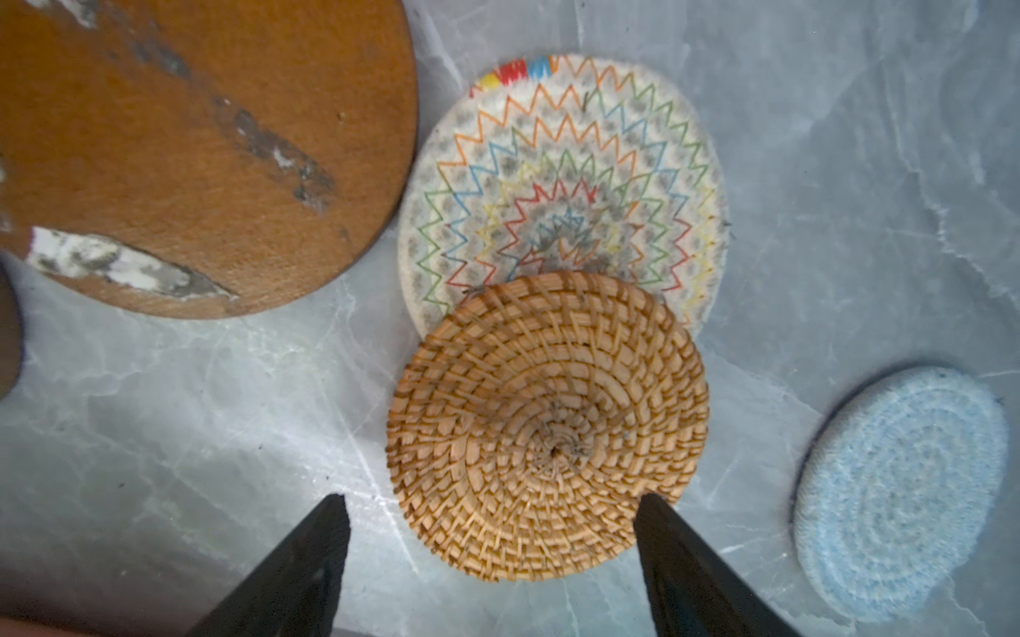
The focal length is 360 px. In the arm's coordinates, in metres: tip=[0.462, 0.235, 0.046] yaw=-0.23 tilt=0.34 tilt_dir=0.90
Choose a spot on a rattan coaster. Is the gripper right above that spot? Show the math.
Rattan coaster: pixel (546, 425)
Going straight down, the gripper lands at: (484, 465)
Error right in the picture ≈ 0.020 m
Error up in the picture ≈ 0.012 m
Picture right, in the arm's axes = (cos(yaw), sin(yaw)) = (cos(-0.23), sin(-0.23)) = (0.974, -0.228)
Picture up, in the arm's axes = (-sin(yaw), cos(yaw)) = (0.228, 0.974)
Move = error right * picture right + error up * picture up = 0.020 * (0.974, -0.228) + 0.012 * (0.228, 0.974) = (0.022, 0.007) m
Goal = tip + move = (0.462, 0.235) + (0.022, 0.007) = (0.484, 0.242) m
Distance to move = sqrt(0.022^2 + 0.007^2) = 0.023 m
Lined up (within 0.02 m)? 0.023 >= 0.02, so no
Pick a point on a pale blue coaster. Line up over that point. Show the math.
Pale blue coaster: pixel (899, 491)
Going straight down, the gripper lands at: (484, 465)
Error right in the picture ≈ 0.178 m
Error up in the picture ≈ -0.031 m
Picture right, in the arm's axes = (cos(yaw), sin(yaw)) = (cos(-0.23), sin(-0.23)) = (0.974, -0.228)
Picture up, in the arm's axes = (-sin(yaw), cos(yaw)) = (0.228, 0.974)
Move = error right * picture right + error up * picture up = 0.178 * (0.974, -0.228) + (-0.031) * (0.228, 0.974) = (0.166, -0.071) m
Goal = tip + move = (0.462, 0.235) + (0.166, -0.071) = (0.628, 0.164) m
Distance to move = sqrt(0.166^2 + (-0.071)^2) = 0.181 m
Lined up already (within 0.02 m)? 0.181 >= 0.02, so no
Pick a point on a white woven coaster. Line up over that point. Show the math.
White woven coaster: pixel (563, 177)
Going straight down, the gripper lands at: (484, 465)
Error right in the picture ≈ 0.025 m
Error up in the picture ≈ 0.084 m
Picture right, in the arm's axes = (cos(yaw), sin(yaw)) = (cos(-0.23), sin(-0.23)) = (0.974, -0.228)
Picture up, in the arm's axes = (-sin(yaw), cos(yaw)) = (0.228, 0.974)
Move = error right * picture right + error up * picture up = 0.025 * (0.974, -0.228) + 0.084 * (0.228, 0.974) = (0.044, 0.076) m
Goal = tip + move = (0.462, 0.235) + (0.044, 0.076) = (0.506, 0.311) m
Distance to move = sqrt(0.044^2 + 0.076^2) = 0.088 m
Lined up already (within 0.02 m)? 0.088 >= 0.02, so no
